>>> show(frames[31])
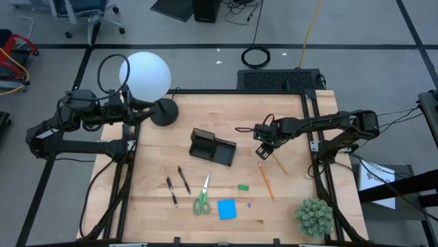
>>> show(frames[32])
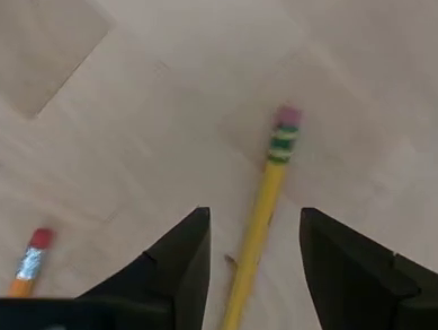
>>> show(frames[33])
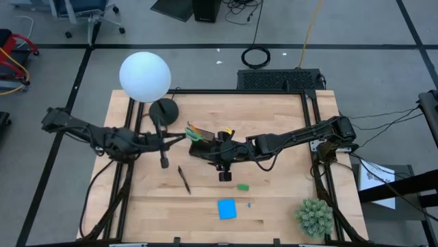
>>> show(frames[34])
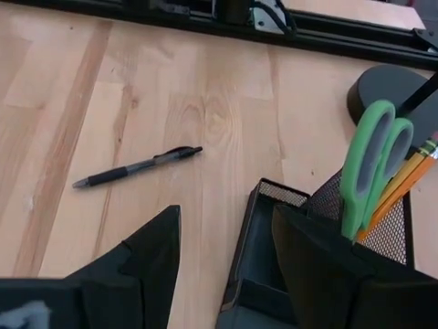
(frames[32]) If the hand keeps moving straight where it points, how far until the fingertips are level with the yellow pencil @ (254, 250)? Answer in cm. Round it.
Counting only the direction the gripper points, the yellow pencil @ (254, 250) is ahead of the jaw tips by 3 cm.
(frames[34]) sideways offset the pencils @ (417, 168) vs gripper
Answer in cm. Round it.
The side offset from the fingertips to the pencils @ (417, 168) works out to 15 cm to the right.
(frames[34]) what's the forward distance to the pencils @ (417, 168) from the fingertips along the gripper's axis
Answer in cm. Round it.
The fingertips would come level with the pencils @ (417, 168) after a forward move of 11 cm.
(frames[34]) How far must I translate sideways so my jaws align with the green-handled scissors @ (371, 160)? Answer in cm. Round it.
The off-center distance of the green-handled scissors @ (371, 160) from the gripper centerline is 11 cm to the right.
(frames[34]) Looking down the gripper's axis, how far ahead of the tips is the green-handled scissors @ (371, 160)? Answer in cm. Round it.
The approach depth from the fingertips to the green-handled scissors @ (371, 160) is about 9 cm.
